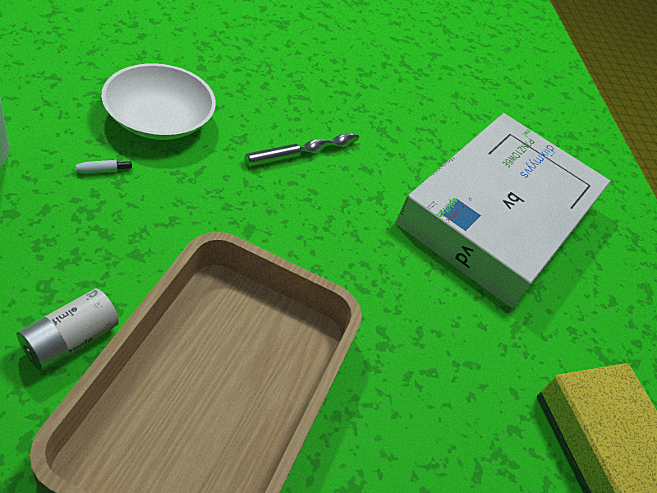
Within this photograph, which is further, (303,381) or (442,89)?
(442,89)

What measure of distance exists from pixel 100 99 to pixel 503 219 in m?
0.333

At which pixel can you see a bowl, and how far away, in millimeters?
[158, 100], 545 millimeters

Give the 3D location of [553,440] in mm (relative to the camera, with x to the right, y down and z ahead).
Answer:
(145, 125, 426)

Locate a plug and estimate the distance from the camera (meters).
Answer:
(102, 167), 0.481 meters

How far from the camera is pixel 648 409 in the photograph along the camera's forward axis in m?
0.421

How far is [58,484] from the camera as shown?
316 mm

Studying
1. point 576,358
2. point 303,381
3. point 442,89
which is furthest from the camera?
point 442,89

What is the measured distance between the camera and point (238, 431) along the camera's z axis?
38.1cm

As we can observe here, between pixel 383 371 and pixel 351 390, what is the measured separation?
2.8cm

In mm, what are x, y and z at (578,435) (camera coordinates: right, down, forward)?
(153, 115, 407)

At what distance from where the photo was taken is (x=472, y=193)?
51.3cm

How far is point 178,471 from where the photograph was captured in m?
0.359

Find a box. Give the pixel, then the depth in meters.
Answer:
[502,206], 0.511 meters

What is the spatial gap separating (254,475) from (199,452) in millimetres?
33

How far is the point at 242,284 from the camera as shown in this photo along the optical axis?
447mm

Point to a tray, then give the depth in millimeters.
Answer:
(204, 380), 397 millimeters

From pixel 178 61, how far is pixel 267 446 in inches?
14.30

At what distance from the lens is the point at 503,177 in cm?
53.4

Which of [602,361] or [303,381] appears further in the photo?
[602,361]

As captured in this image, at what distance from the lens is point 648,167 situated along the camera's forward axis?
2026mm
